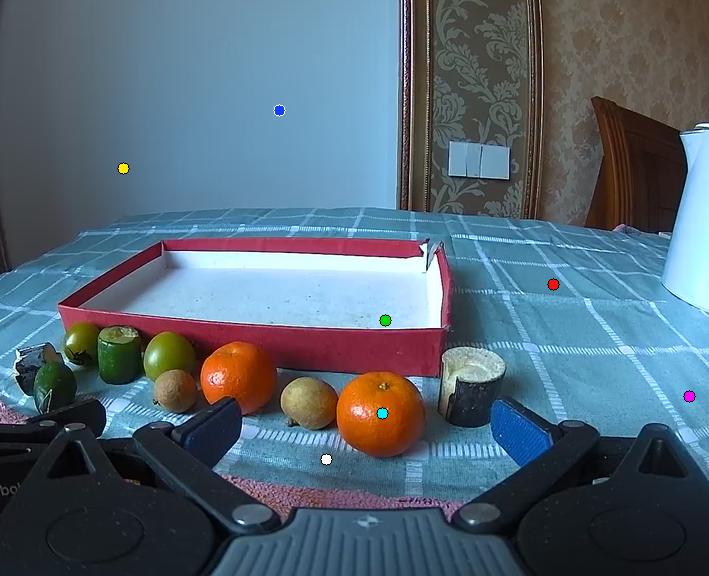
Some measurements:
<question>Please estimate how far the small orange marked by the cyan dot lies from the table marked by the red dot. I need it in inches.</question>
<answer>approximately 11.9 inches</answer>
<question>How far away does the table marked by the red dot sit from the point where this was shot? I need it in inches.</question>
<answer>approximately 15.0 inches</answer>
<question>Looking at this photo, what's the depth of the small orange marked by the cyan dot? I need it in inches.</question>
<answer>approximately 6.4 inches</answer>
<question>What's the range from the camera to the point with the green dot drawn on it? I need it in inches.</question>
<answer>approximately 11.9 inches</answer>
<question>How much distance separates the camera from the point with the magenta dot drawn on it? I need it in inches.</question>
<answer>approximately 7.5 inches</answer>
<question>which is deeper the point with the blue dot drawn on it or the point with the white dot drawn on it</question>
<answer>the point with the blue dot drawn on it</answer>
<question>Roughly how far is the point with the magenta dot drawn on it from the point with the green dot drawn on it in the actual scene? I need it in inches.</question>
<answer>approximately 9.7 inches</answer>
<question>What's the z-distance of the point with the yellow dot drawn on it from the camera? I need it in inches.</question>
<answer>approximately 33.9 inches</answer>
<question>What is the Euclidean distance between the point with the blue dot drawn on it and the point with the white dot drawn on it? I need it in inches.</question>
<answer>approximately 34.4 inches</answer>
